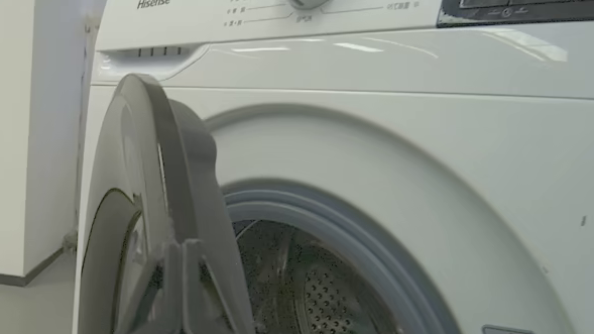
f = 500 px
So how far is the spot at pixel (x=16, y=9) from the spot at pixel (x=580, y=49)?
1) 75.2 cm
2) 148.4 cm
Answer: 2
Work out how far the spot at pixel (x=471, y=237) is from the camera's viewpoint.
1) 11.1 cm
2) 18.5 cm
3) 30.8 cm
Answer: 3
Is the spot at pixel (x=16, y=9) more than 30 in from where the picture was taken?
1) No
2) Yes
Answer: 2
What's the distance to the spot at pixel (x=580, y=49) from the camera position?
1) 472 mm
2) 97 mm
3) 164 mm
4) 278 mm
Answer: 4
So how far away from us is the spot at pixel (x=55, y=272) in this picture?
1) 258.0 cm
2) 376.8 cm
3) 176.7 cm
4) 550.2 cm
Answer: 3
